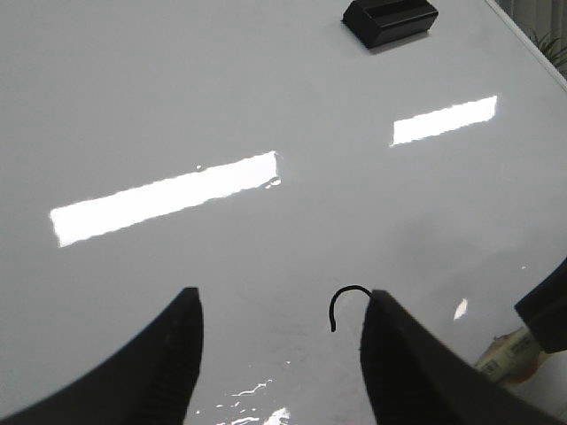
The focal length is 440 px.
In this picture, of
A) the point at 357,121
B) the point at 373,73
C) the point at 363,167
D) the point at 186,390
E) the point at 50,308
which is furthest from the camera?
the point at 373,73

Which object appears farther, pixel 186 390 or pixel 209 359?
pixel 209 359

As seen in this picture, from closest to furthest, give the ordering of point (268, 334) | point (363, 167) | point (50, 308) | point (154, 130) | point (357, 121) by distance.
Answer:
1. point (50, 308)
2. point (268, 334)
3. point (154, 130)
4. point (363, 167)
5. point (357, 121)

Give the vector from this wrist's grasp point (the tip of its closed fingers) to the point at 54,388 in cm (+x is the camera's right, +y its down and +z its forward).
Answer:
(-11.7, 6.6, 10.9)

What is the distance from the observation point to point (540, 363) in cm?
29.2

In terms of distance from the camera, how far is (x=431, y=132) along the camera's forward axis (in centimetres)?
44.2

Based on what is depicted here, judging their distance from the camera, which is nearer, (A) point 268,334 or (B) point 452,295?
(A) point 268,334

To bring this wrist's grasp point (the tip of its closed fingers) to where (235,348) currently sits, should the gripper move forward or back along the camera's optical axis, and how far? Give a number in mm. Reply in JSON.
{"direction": "forward", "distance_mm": 149}

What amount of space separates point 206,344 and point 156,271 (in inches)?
2.15

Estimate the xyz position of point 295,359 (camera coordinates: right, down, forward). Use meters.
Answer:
(0.007, 0.103, 0.275)

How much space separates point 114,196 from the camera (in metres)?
0.287

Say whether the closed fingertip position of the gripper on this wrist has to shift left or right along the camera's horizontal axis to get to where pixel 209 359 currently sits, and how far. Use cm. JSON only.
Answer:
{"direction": "left", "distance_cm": 4.3}

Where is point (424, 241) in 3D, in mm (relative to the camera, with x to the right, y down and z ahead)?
(117, 39, 364)

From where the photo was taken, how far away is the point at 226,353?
0.262 m

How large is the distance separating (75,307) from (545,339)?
280 mm

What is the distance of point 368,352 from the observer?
109 millimetres

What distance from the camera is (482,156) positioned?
45.2 cm

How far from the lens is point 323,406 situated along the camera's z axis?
26.7cm

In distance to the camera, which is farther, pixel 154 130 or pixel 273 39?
pixel 273 39

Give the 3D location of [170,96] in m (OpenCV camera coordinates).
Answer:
(-0.089, -0.078, 0.344)

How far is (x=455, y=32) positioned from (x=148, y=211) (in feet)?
1.531

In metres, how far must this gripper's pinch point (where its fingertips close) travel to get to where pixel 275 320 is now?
0.174

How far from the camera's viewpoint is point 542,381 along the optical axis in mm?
337

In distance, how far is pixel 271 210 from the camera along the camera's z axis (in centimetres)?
32.5

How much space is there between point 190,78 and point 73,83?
0.286ft

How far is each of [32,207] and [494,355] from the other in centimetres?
31.3

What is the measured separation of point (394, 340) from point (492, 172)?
1.327 ft
